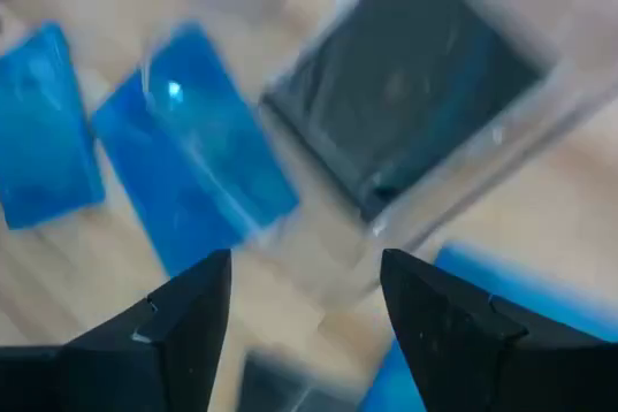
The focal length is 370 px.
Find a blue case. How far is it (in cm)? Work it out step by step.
Pixel: (39, 139)
Endpoints: (14, 49), (58, 215)
Apparent size = √((58 − 14)² + (215 − 49)²) = 172 px
Real size ≈ 17.3 cm
Depth = focal length × real size ÷ apparent size = 370 × 17.3 ÷ 172 = 37.2 cm
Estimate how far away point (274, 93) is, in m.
0.279
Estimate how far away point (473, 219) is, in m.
0.238
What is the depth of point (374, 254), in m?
0.265
